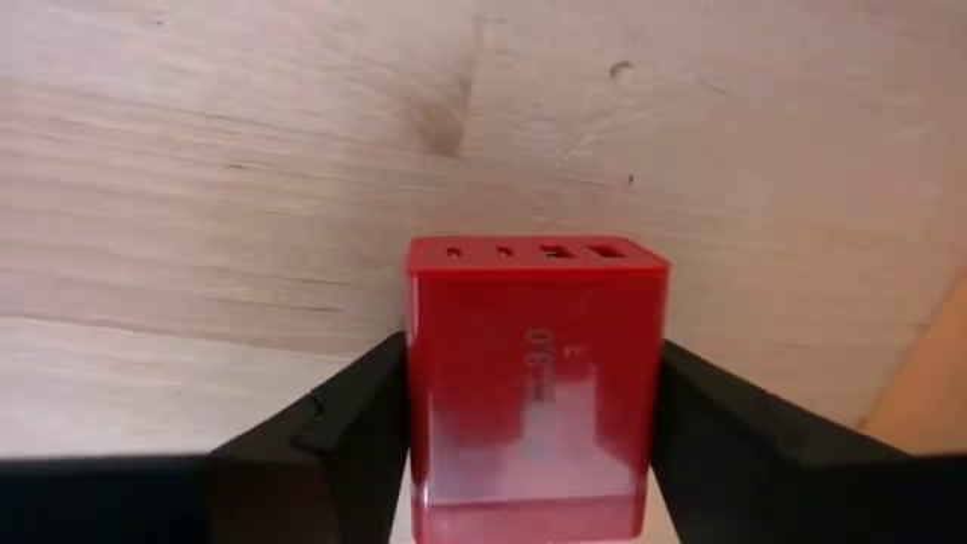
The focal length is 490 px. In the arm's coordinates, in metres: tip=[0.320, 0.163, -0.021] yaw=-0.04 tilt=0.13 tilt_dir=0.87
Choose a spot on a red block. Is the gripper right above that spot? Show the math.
Red block: pixel (538, 384)
Spot straight below the gripper: (528, 351)
Gap right in the image ~ -0.003 m
Gap up in the image ~ 0.006 m (measured parallel to the ground, though from here the point appears below the landing spot)
Image right, in the arm's axes = (cos(yaw), sin(yaw)) = (cos(-0.04), sin(-0.04)) = (0.999, -0.040)
Image up, in the arm's axes = (-sin(yaw), cos(yaw)) = (0.040, 0.999)
Move = gap right * image right + gap up * image up = -0.003 * (0.999, -0.040) + 0.006 * (0.040, 0.999) = (-0.003, 0.006) m
Target = tip + move = (0.320, 0.163) + (-0.003, 0.006) = (0.317, 0.169) m
Distance to move = sqrt((-0.003)**2 + 0.006**2) = 0.007 m
Lined up (within 0.02 m)? 0.007 < 0.02, so yes
